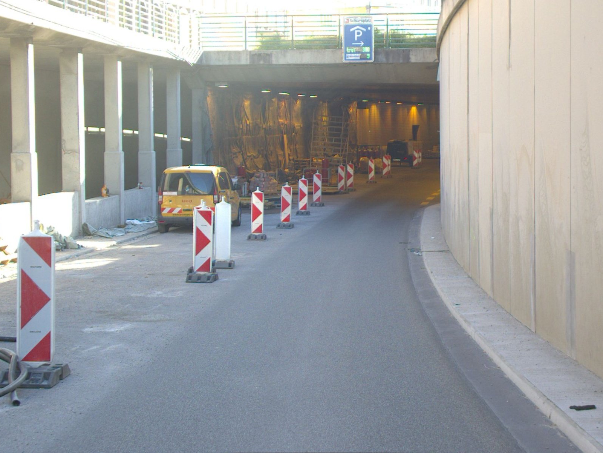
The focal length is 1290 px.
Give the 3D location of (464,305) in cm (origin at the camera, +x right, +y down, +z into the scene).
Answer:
(213, 102, 1689)

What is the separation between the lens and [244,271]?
74.8 feet

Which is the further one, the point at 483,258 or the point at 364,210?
the point at 364,210

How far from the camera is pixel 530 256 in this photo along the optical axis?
14324 mm

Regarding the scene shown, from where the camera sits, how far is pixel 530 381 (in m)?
10.3

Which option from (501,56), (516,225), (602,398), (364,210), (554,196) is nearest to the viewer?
(602,398)

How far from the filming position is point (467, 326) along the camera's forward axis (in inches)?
595

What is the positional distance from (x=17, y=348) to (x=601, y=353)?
18.5 ft

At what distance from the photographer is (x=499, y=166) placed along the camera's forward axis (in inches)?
690

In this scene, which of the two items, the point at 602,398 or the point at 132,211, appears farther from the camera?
the point at 132,211

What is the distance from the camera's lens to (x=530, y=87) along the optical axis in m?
14.3

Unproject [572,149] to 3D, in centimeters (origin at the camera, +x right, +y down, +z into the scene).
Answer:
(243, -68, 1154)

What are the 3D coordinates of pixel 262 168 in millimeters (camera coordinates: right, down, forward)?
(-1676, -2488, 55528)

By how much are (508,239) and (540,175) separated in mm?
3435

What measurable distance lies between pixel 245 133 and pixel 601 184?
43820mm

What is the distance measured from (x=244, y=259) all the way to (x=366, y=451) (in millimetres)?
16359

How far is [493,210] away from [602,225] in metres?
8.37

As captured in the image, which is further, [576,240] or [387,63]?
[387,63]

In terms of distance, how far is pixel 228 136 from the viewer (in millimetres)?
49948

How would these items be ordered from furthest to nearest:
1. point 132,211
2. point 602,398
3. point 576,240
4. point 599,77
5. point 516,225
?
1. point 132,211
2. point 516,225
3. point 576,240
4. point 599,77
5. point 602,398

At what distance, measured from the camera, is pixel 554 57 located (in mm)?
12509

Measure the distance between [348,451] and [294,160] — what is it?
5681 cm

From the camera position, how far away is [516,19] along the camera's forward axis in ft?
50.4
